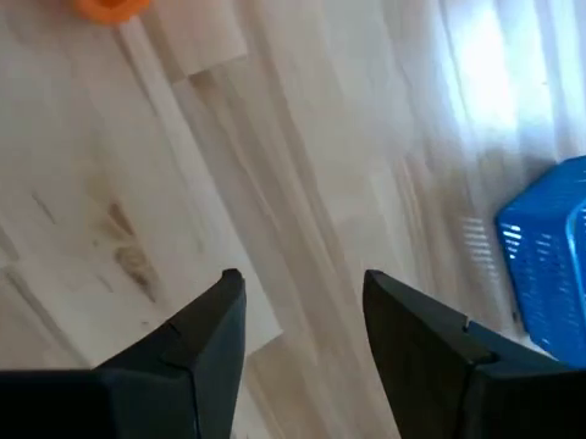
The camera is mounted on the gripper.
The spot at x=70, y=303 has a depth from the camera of 0.170 m.
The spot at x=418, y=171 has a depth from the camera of 0.256 m.
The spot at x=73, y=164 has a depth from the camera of 0.163 m.
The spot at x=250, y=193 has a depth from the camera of 0.204 m.
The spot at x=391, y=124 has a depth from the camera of 0.241 m.
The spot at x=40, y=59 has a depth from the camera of 0.152 m.
